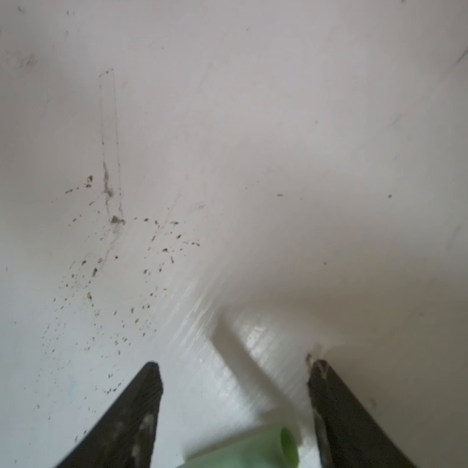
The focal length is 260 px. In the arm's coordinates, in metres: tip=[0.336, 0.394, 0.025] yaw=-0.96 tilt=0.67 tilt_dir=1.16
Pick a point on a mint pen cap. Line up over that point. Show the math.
Mint pen cap: pixel (241, 449)
Going straight down, the gripper lands at: (248, 359)
Error right in the picture ~ -0.002 m
Error up in the picture ~ -0.031 m
Picture right, in the arm's axes = (cos(yaw), sin(yaw)) = (cos(-0.96), sin(-0.96)) = (0.574, -0.819)
Picture up, in the arm's axes = (-sin(yaw), cos(yaw)) = (0.819, 0.574)
Move = error right * picture right + error up * picture up = -0.002 * (0.574, -0.819) + (-0.031) * (0.819, 0.574) = (-0.027, -0.016) m
New position = tip + move = (0.336, 0.394) + (-0.027, -0.016) = (0.309, 0.378) m
Distance to move = sqrt((-0.027)**2 + (-0.016)**2) = 0.031 m
Lined up before the move (within 0.02 m)? 0.031 >= 0.02, so no
